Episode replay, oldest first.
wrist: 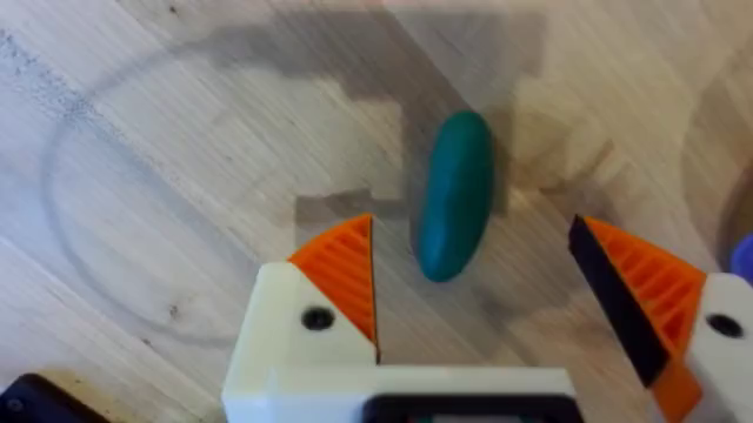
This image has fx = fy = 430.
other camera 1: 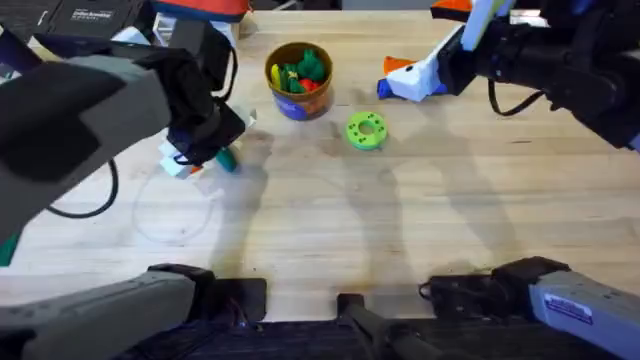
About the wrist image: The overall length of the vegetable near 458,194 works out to 8.7 centimeters.
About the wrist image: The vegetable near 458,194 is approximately 3.3 centimeters in width.
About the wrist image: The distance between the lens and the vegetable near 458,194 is 20.5 centimeters.
